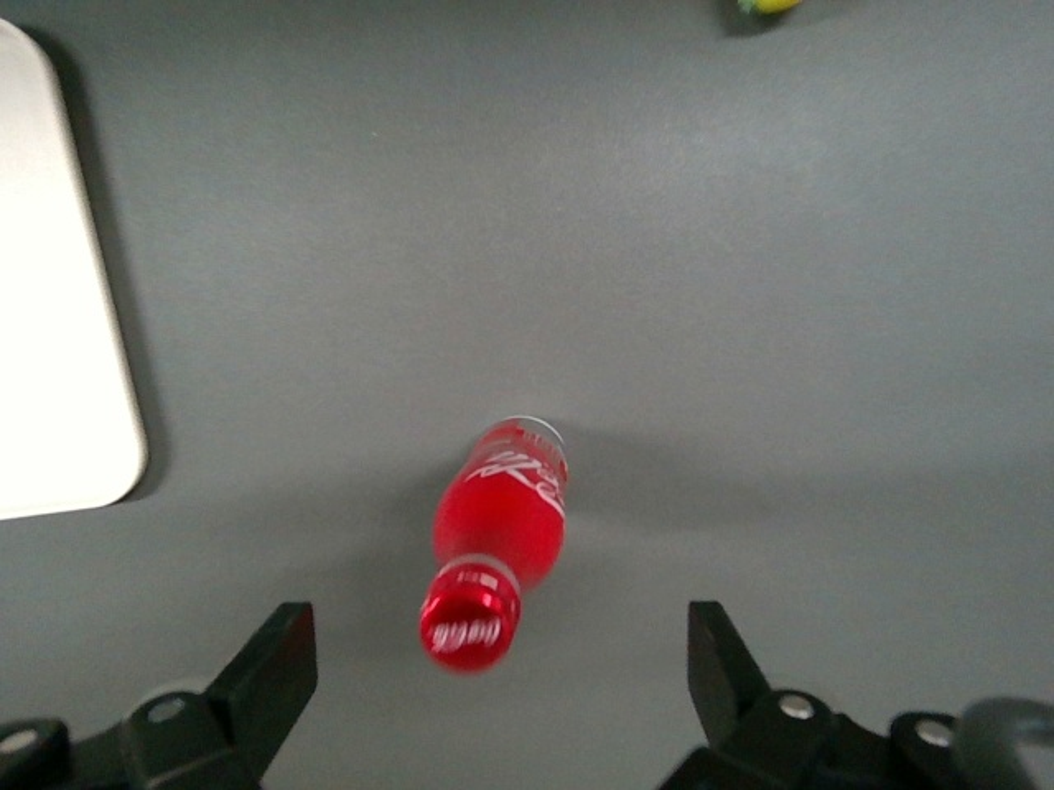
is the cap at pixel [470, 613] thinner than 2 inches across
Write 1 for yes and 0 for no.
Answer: 1
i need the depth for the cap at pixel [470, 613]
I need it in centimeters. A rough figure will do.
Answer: Roughly 16 centimeters.
